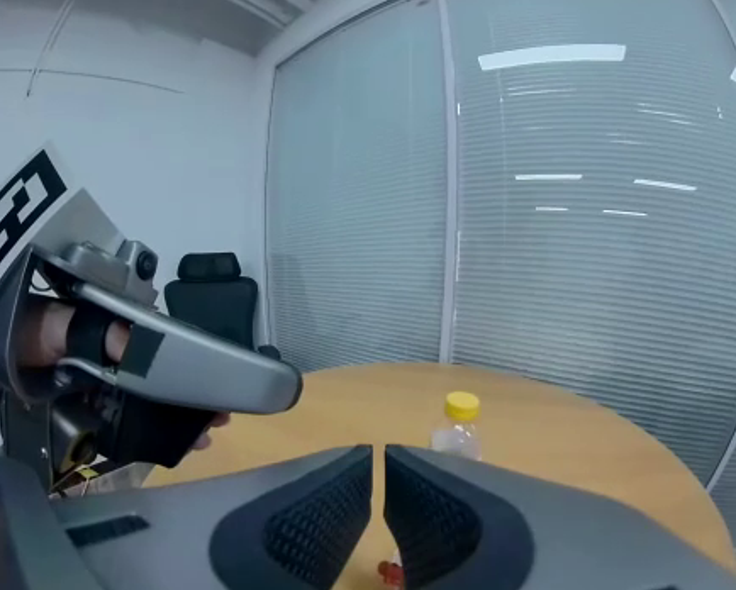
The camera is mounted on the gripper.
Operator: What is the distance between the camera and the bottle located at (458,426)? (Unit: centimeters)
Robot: 26.9 centimeters.
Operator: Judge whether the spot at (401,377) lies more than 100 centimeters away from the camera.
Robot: Nope.
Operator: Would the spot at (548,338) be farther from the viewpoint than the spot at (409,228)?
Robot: Nope.
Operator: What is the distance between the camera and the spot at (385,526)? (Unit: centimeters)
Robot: 25.9 centimeters.
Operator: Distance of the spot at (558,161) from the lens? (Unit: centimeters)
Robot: 63.2 centimeters.
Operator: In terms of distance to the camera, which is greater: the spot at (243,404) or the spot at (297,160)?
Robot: The spot at (297,160).
